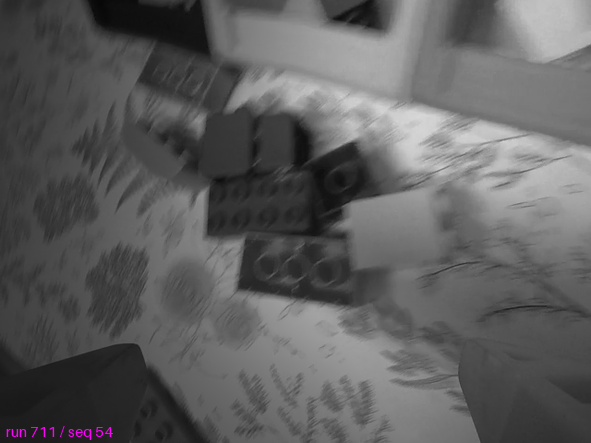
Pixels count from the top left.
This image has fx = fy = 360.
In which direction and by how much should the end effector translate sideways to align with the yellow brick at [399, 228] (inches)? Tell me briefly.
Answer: Roughly 1.7 in right.
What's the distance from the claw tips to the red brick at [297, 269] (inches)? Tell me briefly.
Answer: 3.6 in from the fingertips.
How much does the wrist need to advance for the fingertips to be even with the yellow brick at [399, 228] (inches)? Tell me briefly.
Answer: Estimated 2.9 in.
